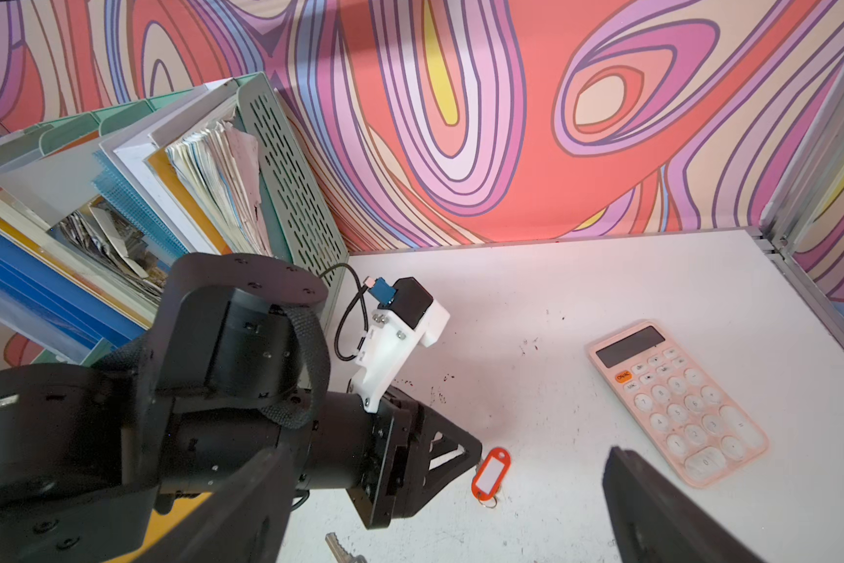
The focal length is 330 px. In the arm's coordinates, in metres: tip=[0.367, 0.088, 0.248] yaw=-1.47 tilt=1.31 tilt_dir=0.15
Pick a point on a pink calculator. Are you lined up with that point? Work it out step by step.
Pink calculator: pixel (677, 401)
Where the gripper would land if lowered vertically: below the picture
Error right in the picture: about 0.185 m
Error up in the picture: about 0.132 m
Picture right, in the arm's axes = (cos(yaw), sin(yaw)) = (cos(-1.47), sin(-1.47)) = (0.101, -0.995)
Picture up, in the arm's axes = (-sin(yaw), cos(yaw)) = (0.995, 0.101)
Move = error right * picture right + error up * picture up = 0.185 * (0.101, -0.995) + 0.132 * (0.995, 0.101) = (0.150, -0.171) m
Goal = tip + move = (0.367, 0.088) + (0.150, -0.171) = (0.517, -0.083) m
Length of the move = sqrt(0.150^2 + (-0.171)^2) = 0.227 m
Lined up (within 0.02 m)? 0.227 >= 0.02, so no
